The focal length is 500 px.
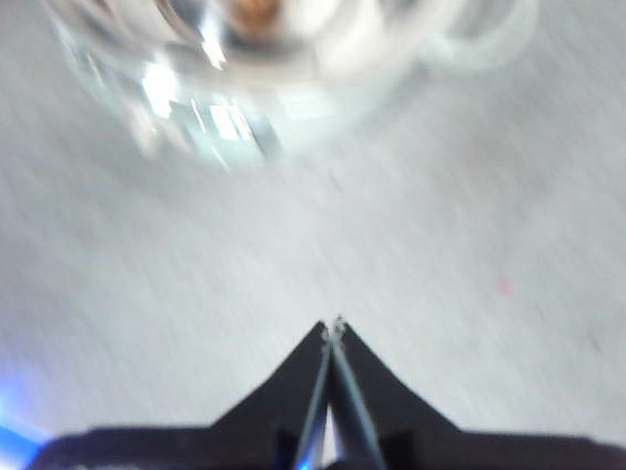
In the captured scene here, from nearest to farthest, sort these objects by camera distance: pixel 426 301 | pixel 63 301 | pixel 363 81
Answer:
1. pixel 363 81
2. pixel 63 301
3. pixel 426 301

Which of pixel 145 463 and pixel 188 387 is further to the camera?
pixel 188 387

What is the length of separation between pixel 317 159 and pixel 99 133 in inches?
5.99

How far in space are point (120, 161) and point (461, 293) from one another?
26.7 cm

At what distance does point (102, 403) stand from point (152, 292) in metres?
0.081

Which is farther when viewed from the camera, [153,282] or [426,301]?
[426,301]

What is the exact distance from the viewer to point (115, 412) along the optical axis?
13.81 inches

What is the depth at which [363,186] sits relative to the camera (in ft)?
1.233

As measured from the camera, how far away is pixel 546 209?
39.2cm

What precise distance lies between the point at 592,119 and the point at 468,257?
0.504 feet

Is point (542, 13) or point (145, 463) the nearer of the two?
point (145, 463)

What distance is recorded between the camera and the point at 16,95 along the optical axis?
348 millimetres

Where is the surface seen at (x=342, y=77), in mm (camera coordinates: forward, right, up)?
(259, 15, 82)

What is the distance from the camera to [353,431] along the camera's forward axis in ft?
0.305

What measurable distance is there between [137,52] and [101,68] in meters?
0.021

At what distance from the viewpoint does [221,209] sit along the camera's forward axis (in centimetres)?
36.3

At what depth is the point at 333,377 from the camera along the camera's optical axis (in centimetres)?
11.1

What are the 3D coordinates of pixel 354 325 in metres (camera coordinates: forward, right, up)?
(0.373, 0.031, -0.067)

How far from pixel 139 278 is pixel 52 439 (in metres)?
0.120

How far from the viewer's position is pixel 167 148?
359 millimetres

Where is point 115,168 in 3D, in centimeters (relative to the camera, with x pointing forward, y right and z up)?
(35.4, -13.6, 4.6)

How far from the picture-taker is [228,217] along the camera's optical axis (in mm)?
363

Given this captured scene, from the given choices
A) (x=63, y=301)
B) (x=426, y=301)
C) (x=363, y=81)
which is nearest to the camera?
(x=363, y=81)
